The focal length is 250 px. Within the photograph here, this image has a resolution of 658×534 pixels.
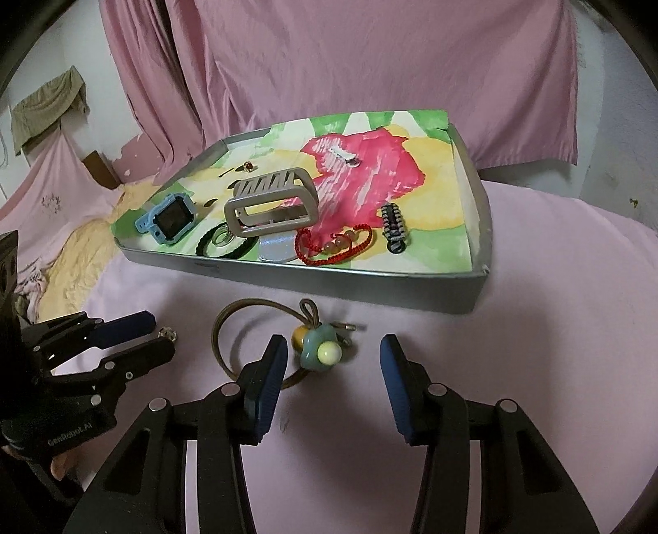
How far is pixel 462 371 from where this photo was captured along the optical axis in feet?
0.355

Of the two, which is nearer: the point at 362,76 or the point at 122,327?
the point at 122,327

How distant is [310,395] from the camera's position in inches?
4.58

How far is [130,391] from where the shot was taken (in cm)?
12.7

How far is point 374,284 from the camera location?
120 mm

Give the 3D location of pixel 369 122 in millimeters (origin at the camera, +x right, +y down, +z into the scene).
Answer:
(47, -190, 266)

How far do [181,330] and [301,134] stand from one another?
277mm

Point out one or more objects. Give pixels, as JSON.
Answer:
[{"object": "hair tie", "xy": [263, 341]}]

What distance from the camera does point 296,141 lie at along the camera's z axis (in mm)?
299

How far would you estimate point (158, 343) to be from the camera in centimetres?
12.8

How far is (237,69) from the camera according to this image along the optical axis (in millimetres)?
644

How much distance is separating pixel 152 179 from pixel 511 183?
2244 millimetres

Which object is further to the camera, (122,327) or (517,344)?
(122,327)

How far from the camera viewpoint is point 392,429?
9.9 centimetres

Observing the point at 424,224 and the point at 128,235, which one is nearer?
the point at 424,224

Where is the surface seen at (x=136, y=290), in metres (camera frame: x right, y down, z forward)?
(-0.191, 0.013, 0.194)

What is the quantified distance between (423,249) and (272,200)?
99 mm

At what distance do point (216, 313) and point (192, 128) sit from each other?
1.420 metres
